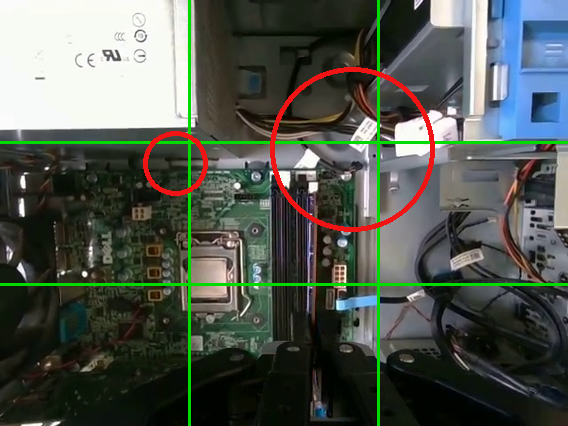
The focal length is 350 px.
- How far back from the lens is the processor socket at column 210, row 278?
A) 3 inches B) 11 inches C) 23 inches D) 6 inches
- B) 11 inches
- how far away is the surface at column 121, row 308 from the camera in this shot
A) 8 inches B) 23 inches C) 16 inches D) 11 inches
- D) 11 inches
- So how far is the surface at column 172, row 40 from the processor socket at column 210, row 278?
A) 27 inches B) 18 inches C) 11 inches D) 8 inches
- D) 8 inches
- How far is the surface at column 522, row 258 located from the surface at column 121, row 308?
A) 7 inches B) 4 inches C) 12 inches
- C) 12 inches
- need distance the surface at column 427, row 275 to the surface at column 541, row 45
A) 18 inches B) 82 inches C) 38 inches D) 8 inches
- D) 8 inches
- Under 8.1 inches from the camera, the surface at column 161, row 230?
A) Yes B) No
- B) No
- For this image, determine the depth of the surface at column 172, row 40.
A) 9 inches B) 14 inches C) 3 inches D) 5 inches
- D) 5 inches
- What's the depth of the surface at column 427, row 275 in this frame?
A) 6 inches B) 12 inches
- B) 12 inches
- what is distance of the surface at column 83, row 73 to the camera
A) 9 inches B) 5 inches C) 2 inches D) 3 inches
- B) 5 inches
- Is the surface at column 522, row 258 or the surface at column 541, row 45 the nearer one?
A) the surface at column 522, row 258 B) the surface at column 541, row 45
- B) the surface at column 541, row 45
